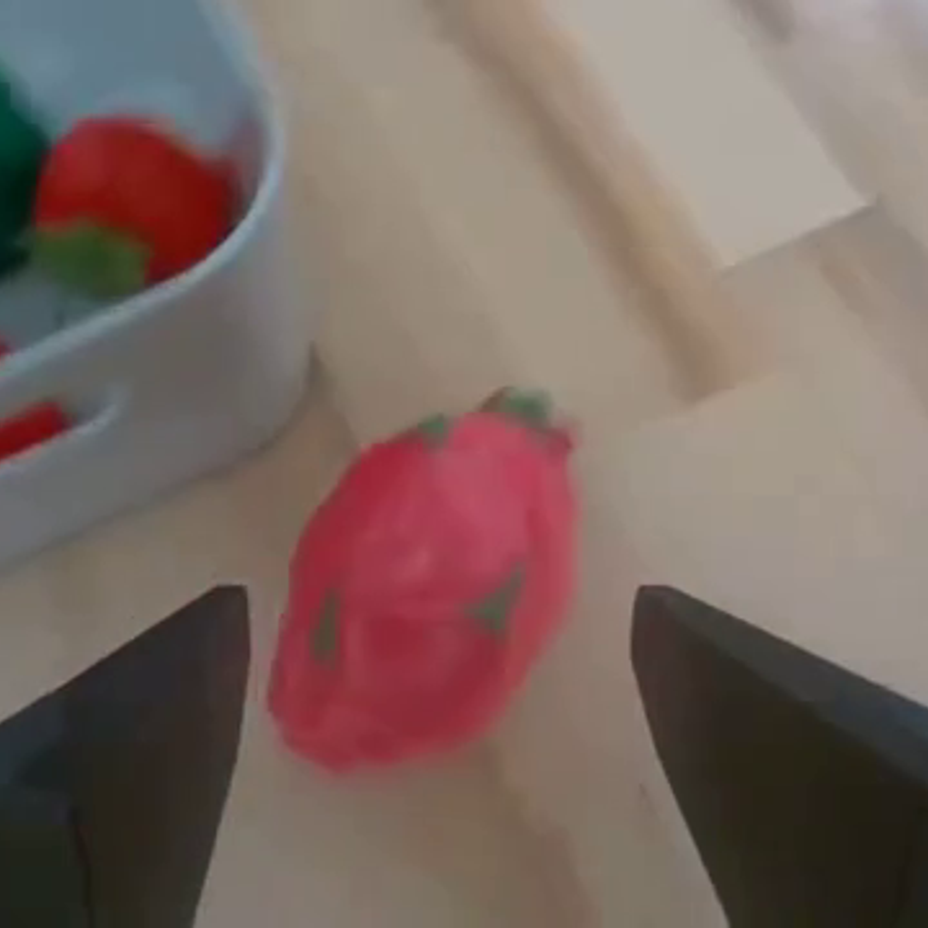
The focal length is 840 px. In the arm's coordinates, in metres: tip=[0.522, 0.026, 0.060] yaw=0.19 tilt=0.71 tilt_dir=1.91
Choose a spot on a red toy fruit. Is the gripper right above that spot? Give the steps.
Red toy fruit: at (436, 552)
Spot straight below the gripper: (463, 634)
Gap right in the picture ≈ -0.004 m
Gap up in the picture ≈ 0.012 m
Picture right, in the arm's axes = (cos(yaw), sin(yaw)) = (cos(0.19), sin(0.19)) = (0.982, 0.189)
Picture up, in the arm's axes = (-sin(yaw), cos(yaw)) = (-0.189, 0.982)
Move = gap right × picture right + gap up × picture up = -0.004 × (0.982, 0.189) + 0.012 × (-0.189, 0.982) = (-0.006, 0.011) m
New position = tip + move = (0.522, 0.026) + (-0.006, 0.011) = (0.516, 0.037) m
Length of the move = √((-0.006)² + 0.011²) = 0.013 m
Lined up (within 0.02 m)? 0.013 < 0.02, so yes
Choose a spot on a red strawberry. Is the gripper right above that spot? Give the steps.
Red strawberry: at (132, 215)
Spot straight below the gripper: (463, 634)
Gap right in the picture ≈ -0.064 m
Gap up in the picture ≈ 0.086 m
Picture right, in the arm's axes = (cos(yaw), sin(yaw)) = (cos(0.19), sin(0.19)) = (0.982, 0.189)
Picture up, in the arm's axes = (-sin(yaw), cos(yaw)) = (-0.189, 0.982)
Move = gap right × picture right + gap up × picture up = -0.064 × (0.982, 0.189) + 0.086 × (-0.189, 0.982) = (-0.079, 0.072) m
New position = tip + move = (0.522, 0.026) + (-0.079, 0.072) = (0.443, 0.098) m
Length of the move = √((-0.079)² + 0.072²) = 0.107 m
Lined up (within 0.02 m)? 0.107 ≥ 0.02, so no
